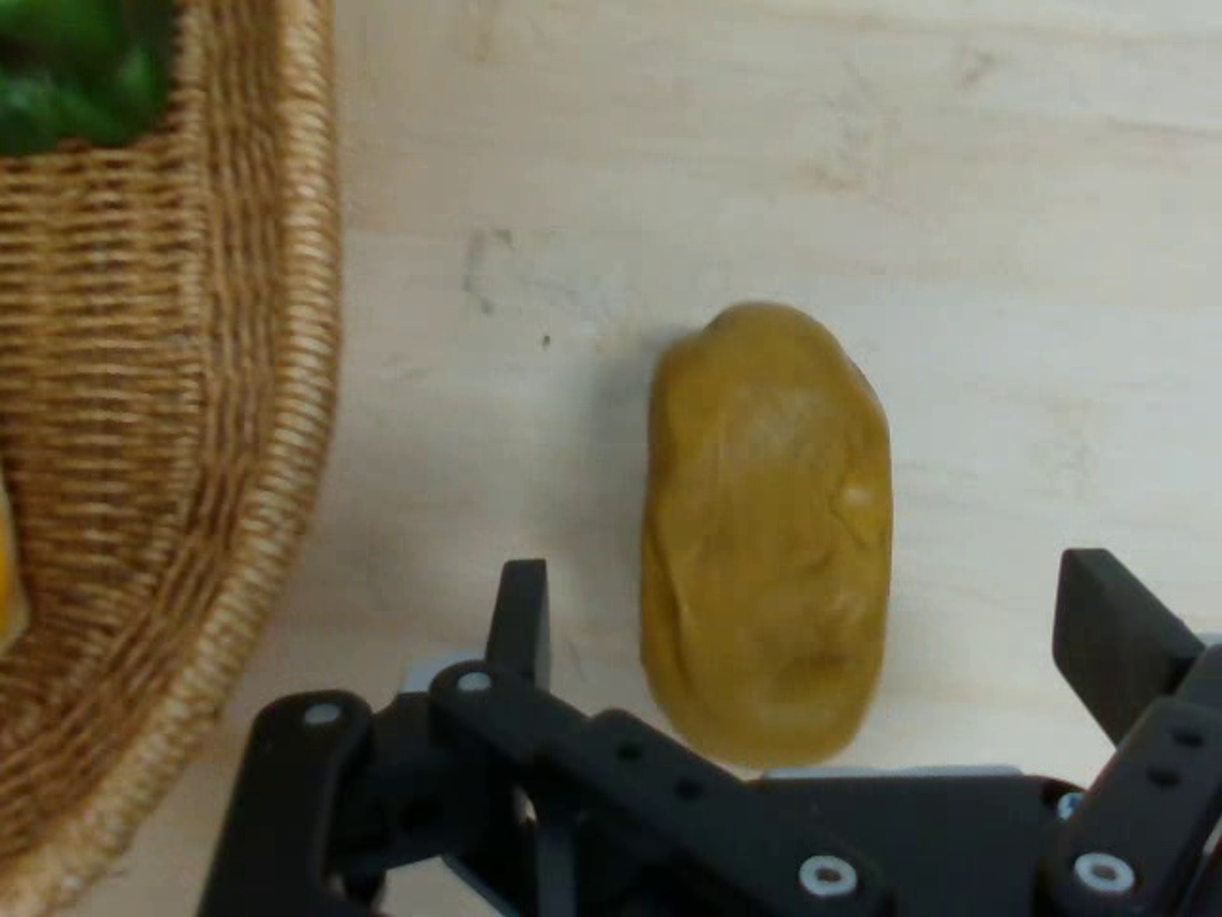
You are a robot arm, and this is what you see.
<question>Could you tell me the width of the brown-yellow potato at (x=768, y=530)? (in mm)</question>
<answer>48 millimetres</answer>
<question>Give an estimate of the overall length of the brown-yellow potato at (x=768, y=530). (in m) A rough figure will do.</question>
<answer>0.09 metres</answer>
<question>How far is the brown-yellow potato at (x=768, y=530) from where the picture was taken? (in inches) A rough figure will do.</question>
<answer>9 inches</answer>
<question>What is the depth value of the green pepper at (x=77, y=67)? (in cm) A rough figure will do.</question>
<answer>24 centimetres</answer>
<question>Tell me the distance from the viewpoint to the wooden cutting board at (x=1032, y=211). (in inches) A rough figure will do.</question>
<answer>11 inches</answer>
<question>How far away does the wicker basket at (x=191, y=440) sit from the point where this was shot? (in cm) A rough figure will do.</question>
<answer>26 centimetres</answer>
